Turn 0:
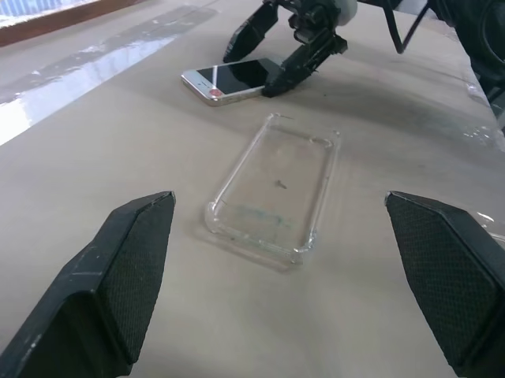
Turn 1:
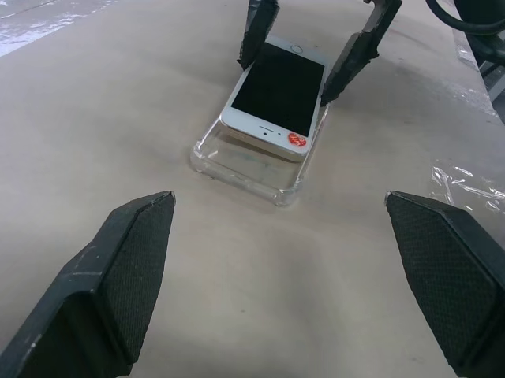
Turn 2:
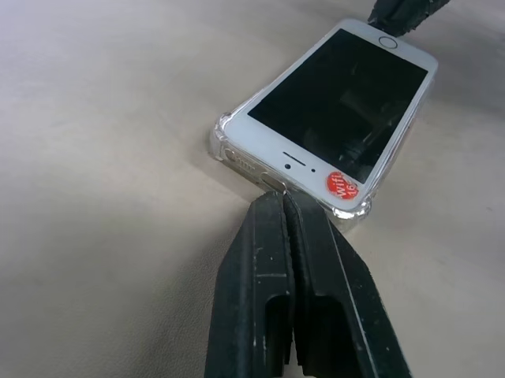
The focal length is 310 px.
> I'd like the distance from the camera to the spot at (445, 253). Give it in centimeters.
Approximately 11 centimeters
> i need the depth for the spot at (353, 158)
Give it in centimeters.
Approximately 12 centimeters
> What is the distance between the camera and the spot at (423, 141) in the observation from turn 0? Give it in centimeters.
Approximately 26 centimeters
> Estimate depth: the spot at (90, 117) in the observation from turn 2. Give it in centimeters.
Approximately 12 centimeters
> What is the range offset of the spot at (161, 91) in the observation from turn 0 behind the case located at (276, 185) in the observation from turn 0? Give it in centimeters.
Approximately 7 centimeters
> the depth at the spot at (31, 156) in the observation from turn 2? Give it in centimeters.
Approximately 10 centimeters
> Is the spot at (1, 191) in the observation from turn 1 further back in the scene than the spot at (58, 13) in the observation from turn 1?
No
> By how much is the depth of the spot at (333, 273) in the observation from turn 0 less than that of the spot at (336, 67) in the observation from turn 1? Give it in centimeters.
5 centimeters
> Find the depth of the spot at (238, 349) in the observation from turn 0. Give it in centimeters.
Approximately 11 centimeters
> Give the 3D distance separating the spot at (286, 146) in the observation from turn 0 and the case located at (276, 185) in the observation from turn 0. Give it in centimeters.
Approximately 5 centimeters
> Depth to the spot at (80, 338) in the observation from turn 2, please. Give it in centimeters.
Approximately 8 centimeters
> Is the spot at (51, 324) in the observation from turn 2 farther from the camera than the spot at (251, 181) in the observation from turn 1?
No
